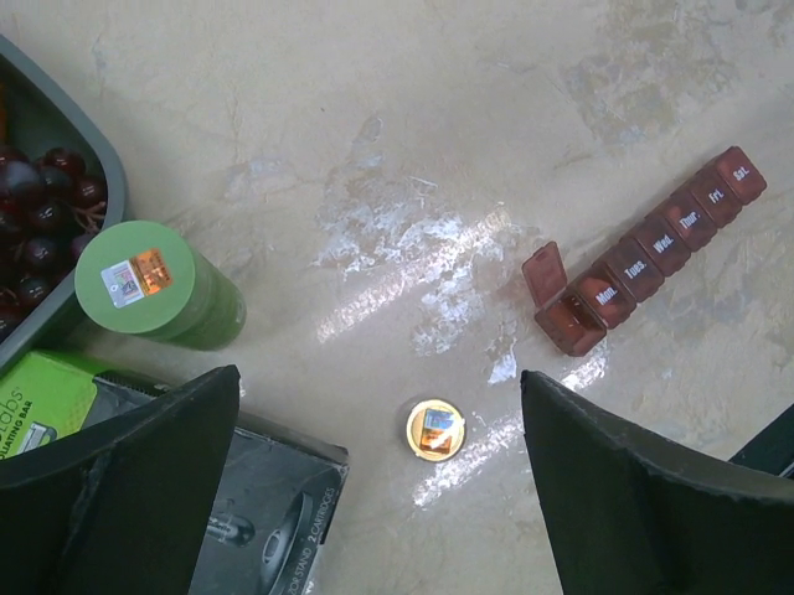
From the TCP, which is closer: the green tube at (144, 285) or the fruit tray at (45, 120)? the green tube
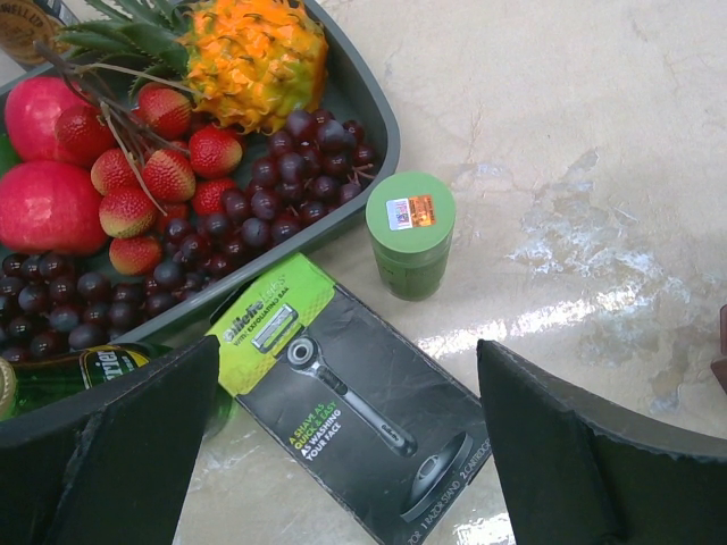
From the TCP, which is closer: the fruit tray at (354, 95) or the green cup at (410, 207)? the green cup
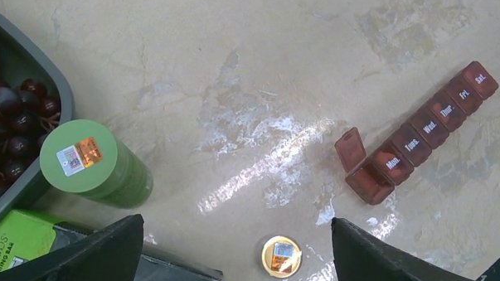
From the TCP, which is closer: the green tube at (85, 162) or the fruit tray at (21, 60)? the green tube
